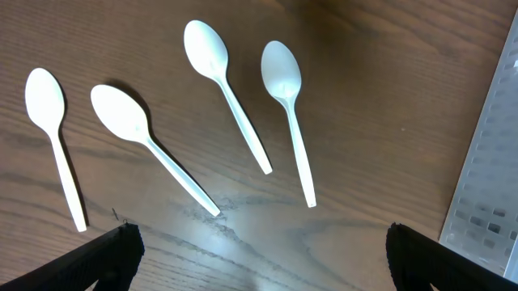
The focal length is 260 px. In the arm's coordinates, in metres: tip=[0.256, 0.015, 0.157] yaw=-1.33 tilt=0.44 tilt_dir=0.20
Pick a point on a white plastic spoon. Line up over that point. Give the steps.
White plastic spoon: at (119, 111)
Going straight down, the gripper lands at: (256, 177)
Offset right in the picture: about -0.134 m
Offset up in the picture: about 0.065 m
Picture right, in the arm's axes = (cos(yaw), sin(yaw)) = (cos(-1.33), sin(-1.33)) = (0.238, -0.971)
Picture up, in the arm's axes = (-sin(yaw), cos(yaw)) = (0.971, 0.238)
Move = offset right * picture right + offset up * picture up = -0.134 * (0.238, -0.971) + 0.065 * (0.971, 0.238) = (0.031, 0.146) m
Target = tip + move = (0.256, 0.015) + (0.031, 0.146) = (0.287, 0.161) m
Length of the move = sqrt(0.031^2 + 0.146^2) = 0.149 m
Lined up already (within 0.02 m)? 0.149 >= 0.02, so no
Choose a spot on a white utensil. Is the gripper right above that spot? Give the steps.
White utensil: at (205, 49)
Going straight down, the gripper lands at: (256, 177)
Offset right in the picture: about -0.050 m
Offset up in the picture: about 0.127 m
Picture right, in the arm's axes = (cos(yaw), sin(yaw)) = (cos(-1.33), sin(-1.33)) = (0.238, -0.971)
Picture up, in the arm's axes = (-sin(yaw), cos(yaw)) = (0.971, 0.238)
Move = offset right * picture right + offset up * picture up = -0.050 * (0.238, -0.971) + 0.127 * (0.971, 0.238) = (0.111, 0.079) m
Target = tip + move = (0.256, 0.015) + (0.111, 0.079) = (0.367, 0.094) m
Length of the move = sqrt(0.111^2 + 0.079^2) = 0.136 m
Lined up (within 0.02 m)? 0.136 >= 0.02, so no
